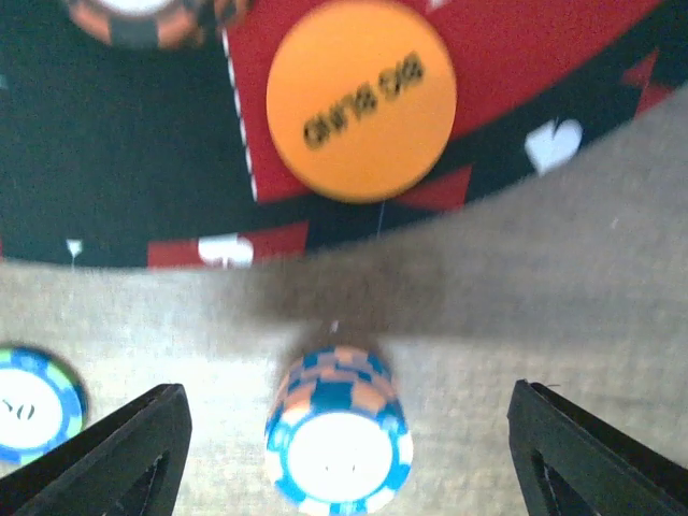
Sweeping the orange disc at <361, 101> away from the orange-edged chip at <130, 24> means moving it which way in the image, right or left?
Right

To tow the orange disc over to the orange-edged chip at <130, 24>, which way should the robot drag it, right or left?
Left

